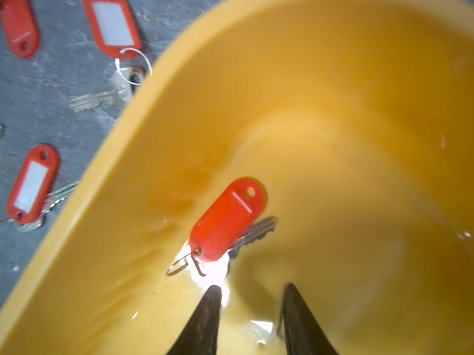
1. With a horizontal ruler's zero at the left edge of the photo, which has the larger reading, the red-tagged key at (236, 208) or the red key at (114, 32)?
the red-tagged key
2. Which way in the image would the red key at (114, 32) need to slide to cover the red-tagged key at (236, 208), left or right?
right
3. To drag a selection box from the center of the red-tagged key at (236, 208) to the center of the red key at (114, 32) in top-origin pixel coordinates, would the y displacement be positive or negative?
negative
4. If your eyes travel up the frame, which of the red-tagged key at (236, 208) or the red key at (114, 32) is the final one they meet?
the red key
